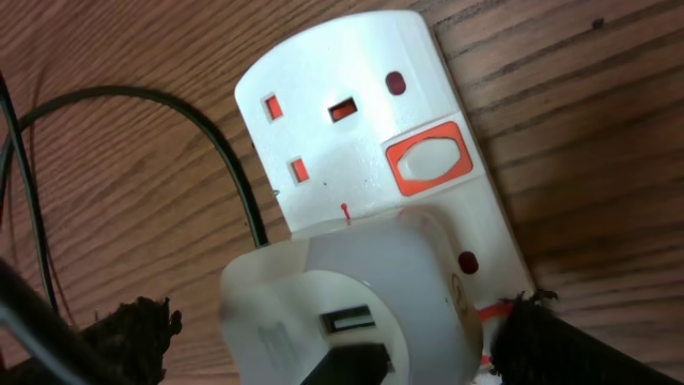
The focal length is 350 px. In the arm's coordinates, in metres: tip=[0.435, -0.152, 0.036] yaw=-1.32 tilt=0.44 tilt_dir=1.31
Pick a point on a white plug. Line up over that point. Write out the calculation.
White plug: pixel (353, 289)
Where the gripper would land: (338, 318)
Offset right in the image ≈ 0.010 m
Offset up in the image ≈ 0.018 m
Image right, in the arm's axes = (cos(yaw), sin(yaw)) = (cos(-1.32), sin(-1.32)) = (0.248, -0.969)
Image up, in the arm's axes = (-sin(yaw), cos(yaw)) = (0.969, 0.248)
Move = offset right × image right + offset up × image up = 0.010 × (0.248, -0.969) + 0.018 × (0.969, 0.248) = (0.020, -0.005) m
New position = tip + move = (0.435, -0.152) + (0.020, -0.005) = (0.455, -0.157) m
Distance to move = √(0.020² + (-0.005)²) = 0.021 m
Lined up to begin with (within 0.02 m)? 0.021 ≥ 0.02, so no
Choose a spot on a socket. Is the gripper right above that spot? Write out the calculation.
Socket: pixel (353, 127)
Where the gripper would land: (338, 318)
Offset right in the image ≈ -0.004 m
Offset up in the image ≈ 0.050 m
Image right, in the arm's axes = (cos(yaw), sin(yaw)) = (cos(-1.32), sin(-1.32)) = (0.248, -0.969)
Image up, in the arm's axes = (-sin(yaw), cos(yaw)) = (0.969, 0.248)
Move = offset right × image right + offset up × image up = -0.004 × (0.248, -0.969) + 0.050 × (0.969, 0.248) = (0.047, 0.016) m
New position = tip + move = (0.435, -0.152) + (0.047, 0.016) = (0.482, -0.136) m
Distance to move = √(0.047² + 0.016²) = 0.050 m
Lined up (within 0.02 m)? 0.050 ≥ 0.02, so no
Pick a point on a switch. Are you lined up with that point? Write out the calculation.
Switch: pixel (429, 160)
Where the gripper would land: (338, 318)
Offset right in the image ≈ 0.019 m
Offset up in the image ≈ 0.042 m
Image right, in the arm's axes = (cos(yaw), sin(yaw)) = (cos(-1.32), sin(-1.32)) = (0.248, -0.969)
Image up, in the arm's axes = (-sin(yaw), cos(yaw)) = (0.969, 0.248)
Move = offset right × image right + offset up × image up = 0.019 × (0.248, -0.969) + 0.042 × (0.969, 0.248) = (0.045, -0.008) m
New position = tip + move = (0.435, -0.152) + (0.045, -0.008) = (0.480, -0.160) m
Distance to move = √(0.045² + (-0.008)²) = 0.046 m
Lined up (within 0.02 m)? 0.046 ≥ 0.02, so no
